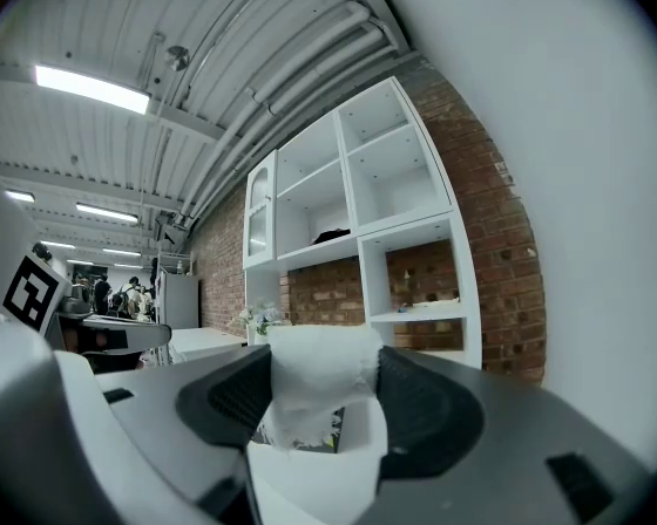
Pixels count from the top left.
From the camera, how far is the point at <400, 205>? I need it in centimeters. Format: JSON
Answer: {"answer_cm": 68.9}
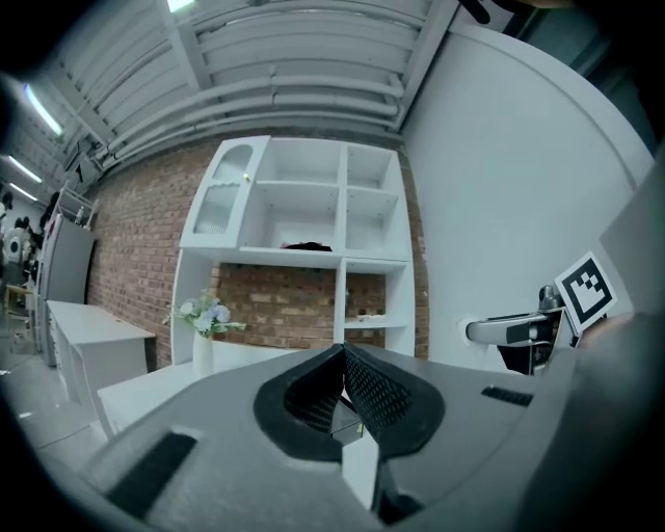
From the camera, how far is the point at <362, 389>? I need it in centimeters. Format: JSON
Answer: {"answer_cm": 8.0}
